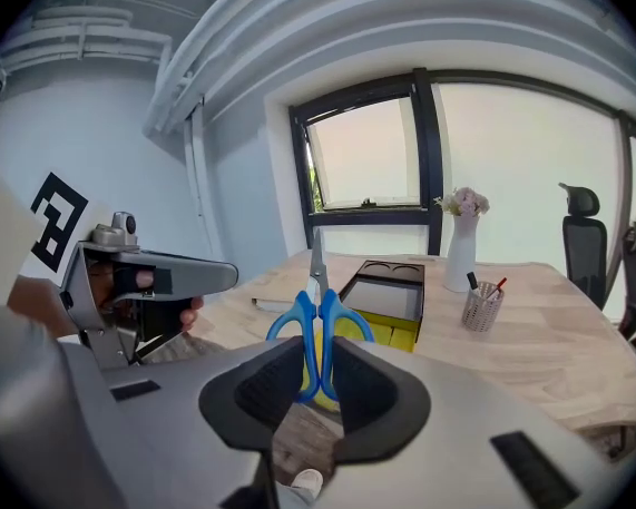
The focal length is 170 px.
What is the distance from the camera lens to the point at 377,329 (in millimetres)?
373

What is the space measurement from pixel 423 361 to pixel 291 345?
0.236 ft

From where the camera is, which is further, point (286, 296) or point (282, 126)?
point (282, 126)

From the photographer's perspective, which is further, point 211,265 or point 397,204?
point 397,204

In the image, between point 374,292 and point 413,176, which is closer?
point 374,292

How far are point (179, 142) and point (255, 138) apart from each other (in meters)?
0.906

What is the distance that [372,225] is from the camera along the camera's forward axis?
1139mm

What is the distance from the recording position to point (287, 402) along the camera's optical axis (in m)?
0.083

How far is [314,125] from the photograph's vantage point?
3.732 ft

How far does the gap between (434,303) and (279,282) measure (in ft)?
1.671

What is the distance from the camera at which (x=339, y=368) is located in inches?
3.71

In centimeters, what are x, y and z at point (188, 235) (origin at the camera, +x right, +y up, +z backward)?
(-118.3, 17.3, -131.9)

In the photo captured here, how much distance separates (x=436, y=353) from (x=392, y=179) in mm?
1160

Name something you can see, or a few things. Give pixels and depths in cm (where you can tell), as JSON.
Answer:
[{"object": "scissors", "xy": [319, 306]}, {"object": "container", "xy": [389, 289], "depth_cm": 42.9}]

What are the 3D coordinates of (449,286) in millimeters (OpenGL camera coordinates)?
(421, -104, -454)

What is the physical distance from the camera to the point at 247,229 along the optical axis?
131.5 centimetres

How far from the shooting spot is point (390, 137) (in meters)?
0.973

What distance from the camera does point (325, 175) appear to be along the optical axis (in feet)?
4.360
